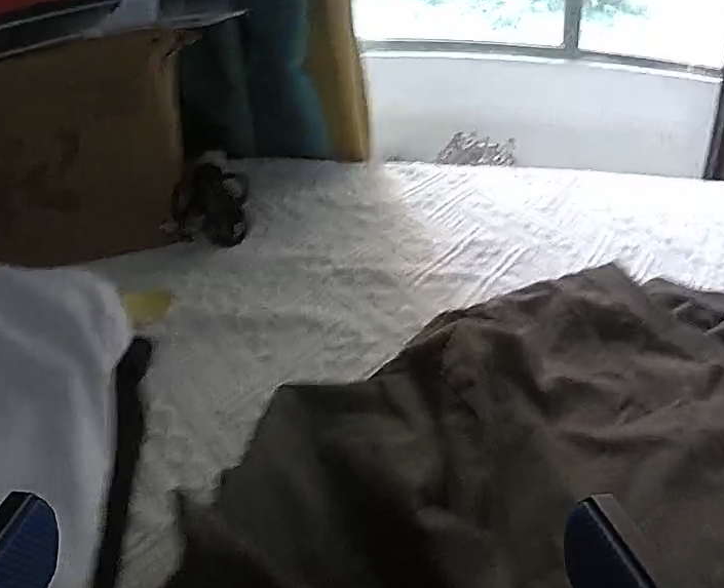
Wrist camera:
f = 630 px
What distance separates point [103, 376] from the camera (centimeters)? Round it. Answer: 24
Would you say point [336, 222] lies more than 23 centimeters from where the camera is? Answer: yes
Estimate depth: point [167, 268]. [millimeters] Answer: 352
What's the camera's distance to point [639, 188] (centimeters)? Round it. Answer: 48
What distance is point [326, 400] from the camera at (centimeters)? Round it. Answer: 24
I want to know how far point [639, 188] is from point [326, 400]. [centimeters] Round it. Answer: 37
